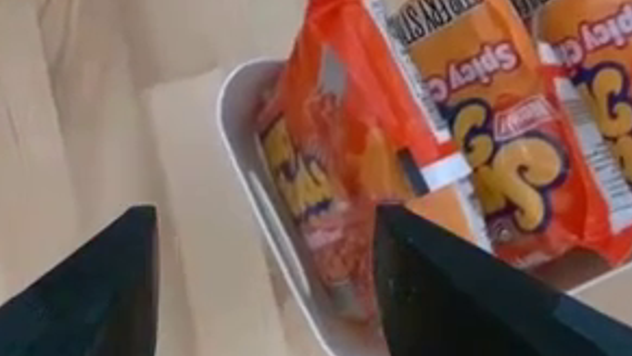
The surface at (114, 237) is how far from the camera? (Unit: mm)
Its depth is about 90 mm.

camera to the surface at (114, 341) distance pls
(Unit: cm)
The camera is 7.2 cm from the surface at (114, 341).

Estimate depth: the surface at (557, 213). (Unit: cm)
Roughly 24.3 cm.

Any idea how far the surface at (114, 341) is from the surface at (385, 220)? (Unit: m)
Just about 0.047 m.

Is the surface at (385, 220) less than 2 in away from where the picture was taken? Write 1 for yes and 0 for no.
0

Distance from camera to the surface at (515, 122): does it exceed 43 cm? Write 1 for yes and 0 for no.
0

